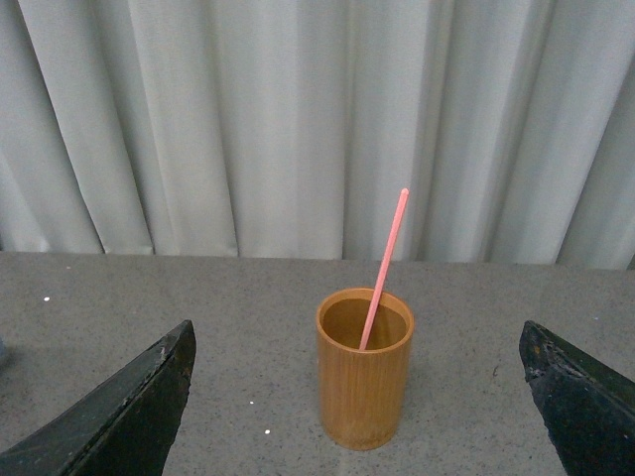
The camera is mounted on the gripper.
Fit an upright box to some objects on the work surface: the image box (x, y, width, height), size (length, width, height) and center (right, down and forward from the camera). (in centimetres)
brown cup: [317, 288, 98, 162], [8.0, 7.9, 12.7], [4.0, 12.5, 36.6] cm

